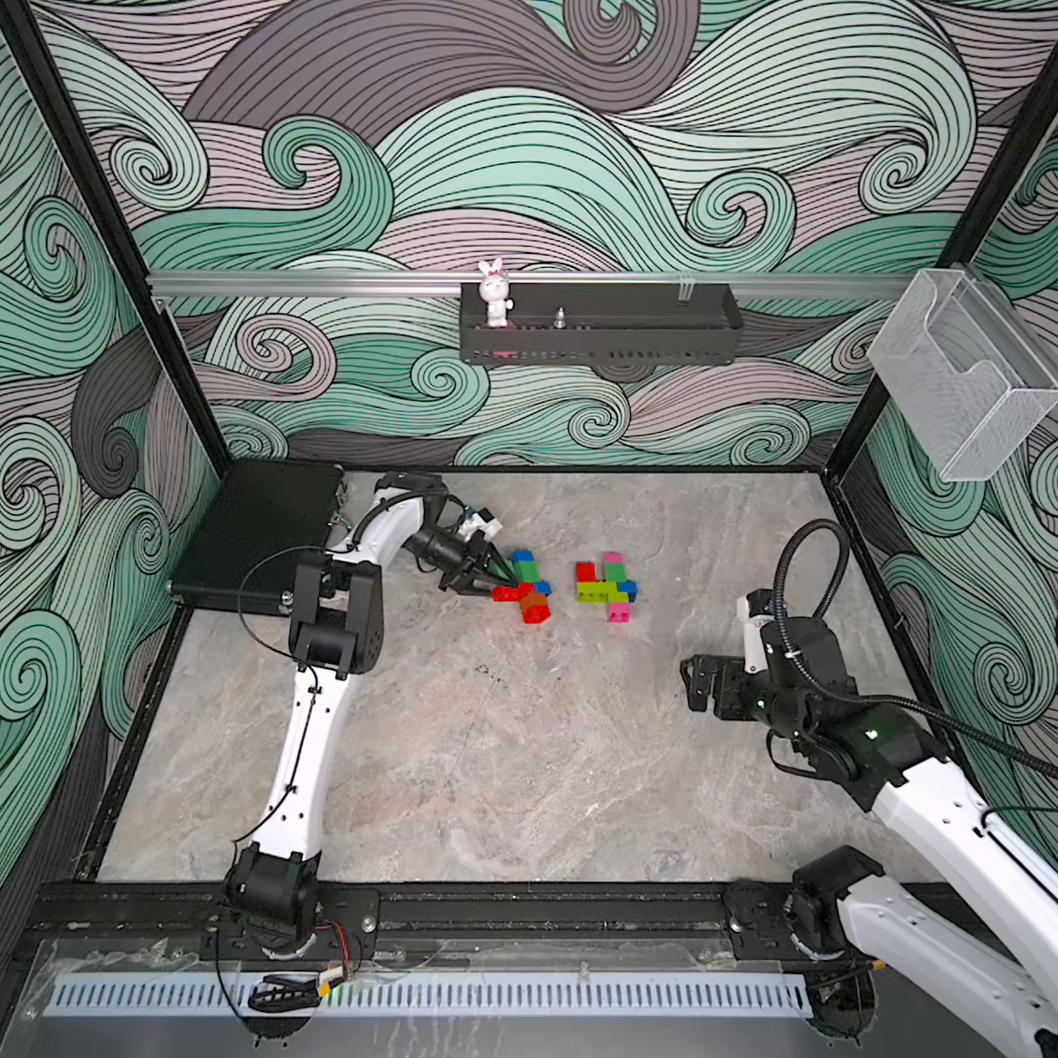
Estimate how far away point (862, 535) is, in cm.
119.9
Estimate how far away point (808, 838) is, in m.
0.816
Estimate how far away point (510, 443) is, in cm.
122.6
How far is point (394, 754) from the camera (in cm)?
88.4
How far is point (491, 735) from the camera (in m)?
0.903
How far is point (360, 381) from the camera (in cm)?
113.9
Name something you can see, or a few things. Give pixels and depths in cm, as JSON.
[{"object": "black case", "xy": [266, 520], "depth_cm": 109.2}]
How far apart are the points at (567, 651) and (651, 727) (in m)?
0.166
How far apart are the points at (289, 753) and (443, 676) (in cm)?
30.8
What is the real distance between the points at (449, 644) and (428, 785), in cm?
21.1
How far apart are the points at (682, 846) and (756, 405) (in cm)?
76.4
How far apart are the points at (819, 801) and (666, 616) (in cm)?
32.3
